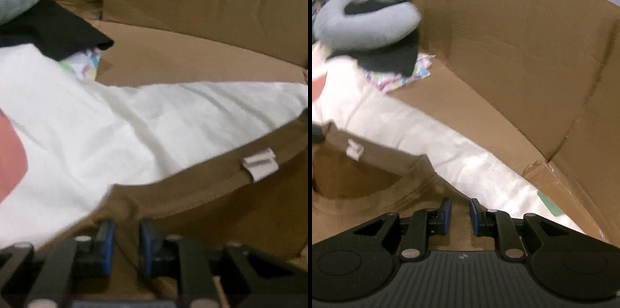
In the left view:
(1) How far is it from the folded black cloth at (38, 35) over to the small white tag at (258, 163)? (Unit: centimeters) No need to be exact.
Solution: 20
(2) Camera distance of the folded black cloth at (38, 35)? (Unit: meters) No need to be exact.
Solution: 0.21
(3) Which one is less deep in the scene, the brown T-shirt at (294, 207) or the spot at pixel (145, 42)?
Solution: brown T-shirt at (294, 207)
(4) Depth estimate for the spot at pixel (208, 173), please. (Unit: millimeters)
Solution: 180
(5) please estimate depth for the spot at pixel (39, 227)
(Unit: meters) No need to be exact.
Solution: 0.13
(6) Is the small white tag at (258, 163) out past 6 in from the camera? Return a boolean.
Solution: true
